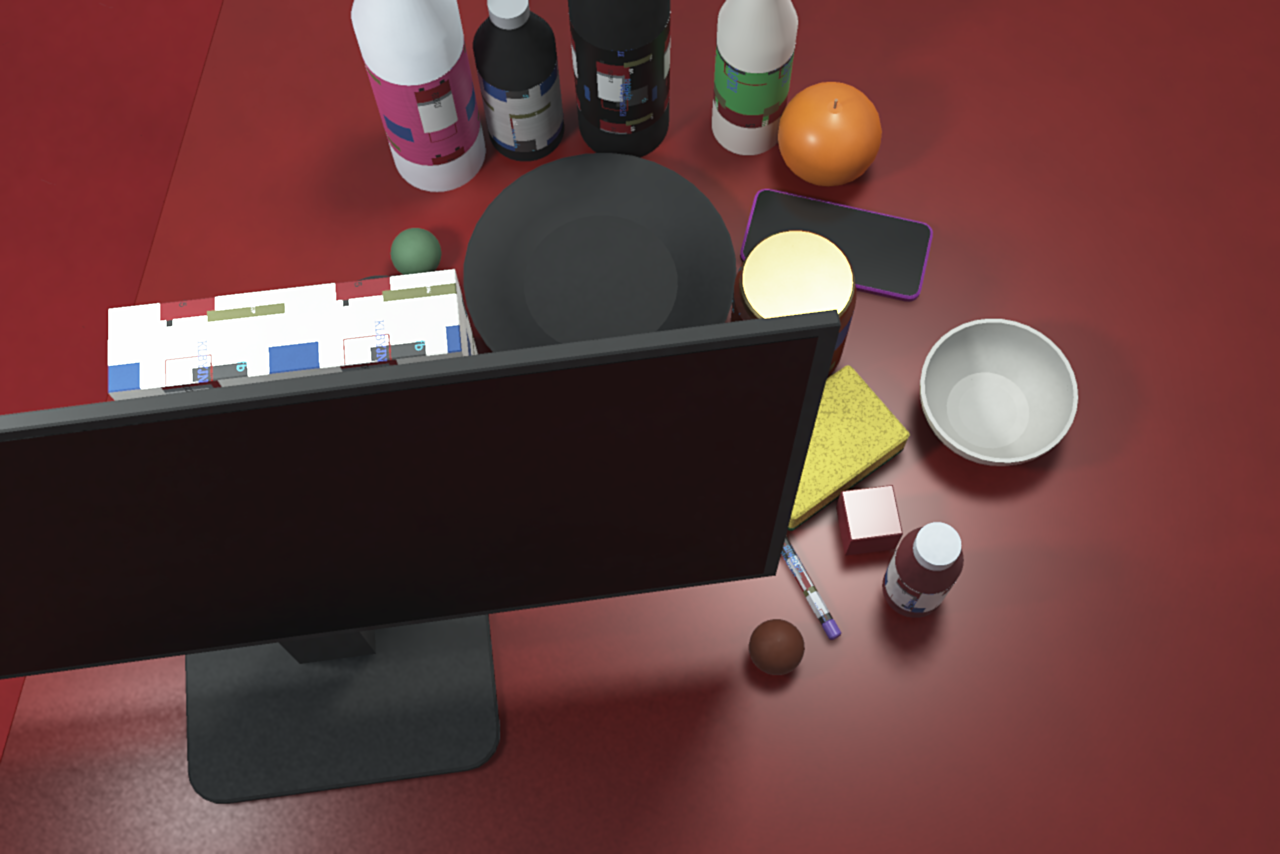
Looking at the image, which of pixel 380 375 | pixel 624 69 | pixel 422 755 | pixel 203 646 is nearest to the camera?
pixel 380 375

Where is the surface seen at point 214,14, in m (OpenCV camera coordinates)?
(-0.642, -0.622, 2.261)

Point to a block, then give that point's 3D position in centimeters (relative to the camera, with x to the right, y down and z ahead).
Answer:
[869,520], at (16.6, 6.8, 108.2)

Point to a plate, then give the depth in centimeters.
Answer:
(597, 255), 120.4 centimeters

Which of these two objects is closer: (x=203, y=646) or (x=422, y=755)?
(x=203, y=646)

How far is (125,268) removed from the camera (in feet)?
6.896

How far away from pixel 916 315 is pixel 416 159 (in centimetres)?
41.5

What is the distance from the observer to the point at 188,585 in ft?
2.771

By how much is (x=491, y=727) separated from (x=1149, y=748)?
0.464m

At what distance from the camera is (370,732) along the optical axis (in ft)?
3.471

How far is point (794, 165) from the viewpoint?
46.96 inches

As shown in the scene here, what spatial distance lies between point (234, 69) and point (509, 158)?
0.834 feet

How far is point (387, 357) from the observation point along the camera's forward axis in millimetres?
866

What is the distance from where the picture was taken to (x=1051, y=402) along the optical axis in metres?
1.137

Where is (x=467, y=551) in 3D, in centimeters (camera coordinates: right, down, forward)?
(-9.8, 7.1, 85.6)

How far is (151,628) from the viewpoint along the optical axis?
91.2 centimetres

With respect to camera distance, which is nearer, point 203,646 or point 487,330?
point 203,646

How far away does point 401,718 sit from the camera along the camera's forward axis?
106.1cm

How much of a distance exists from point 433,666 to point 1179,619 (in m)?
0.542
